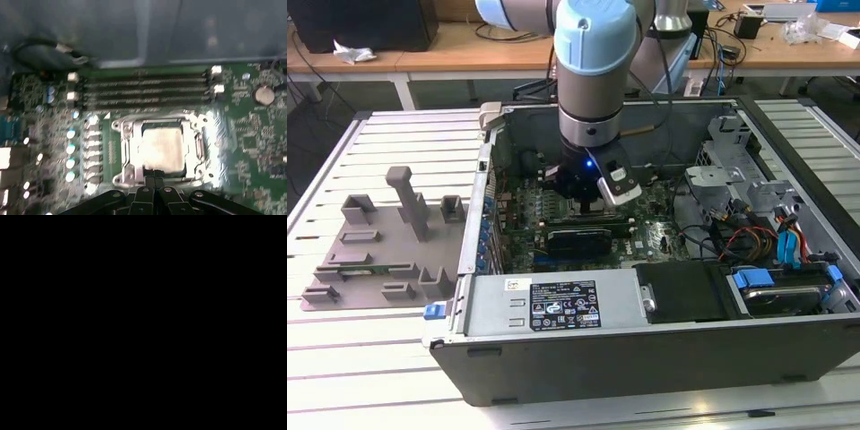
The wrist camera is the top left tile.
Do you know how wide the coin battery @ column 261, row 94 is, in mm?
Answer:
roughly 20 millimetres
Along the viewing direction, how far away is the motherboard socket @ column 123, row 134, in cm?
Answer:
roughly 18.6 centimetres
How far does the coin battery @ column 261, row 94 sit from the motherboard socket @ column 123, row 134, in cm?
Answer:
roughly 15.5 centimetres
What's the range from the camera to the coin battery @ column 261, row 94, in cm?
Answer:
roughly 19.2 centimetres
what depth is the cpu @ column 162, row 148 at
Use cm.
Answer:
roughly 17.9 centimetres
